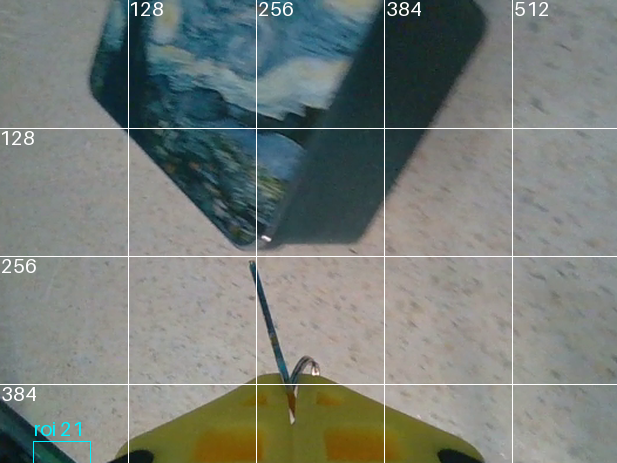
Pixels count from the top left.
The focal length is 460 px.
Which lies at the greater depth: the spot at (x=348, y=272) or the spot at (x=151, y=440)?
The spot at (x=348, y=272).
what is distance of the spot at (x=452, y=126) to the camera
20.5 centimetres.
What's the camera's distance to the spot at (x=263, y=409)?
7.6 centimetres.
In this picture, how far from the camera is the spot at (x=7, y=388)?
53.2 centimetres.
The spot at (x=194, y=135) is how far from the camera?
19.9 centimetres.
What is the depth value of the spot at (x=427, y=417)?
21.0 centimetres.
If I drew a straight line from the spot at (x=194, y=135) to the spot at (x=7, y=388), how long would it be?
51.2 centimetres.
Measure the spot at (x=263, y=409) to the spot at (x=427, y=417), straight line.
15.7 centimetres.
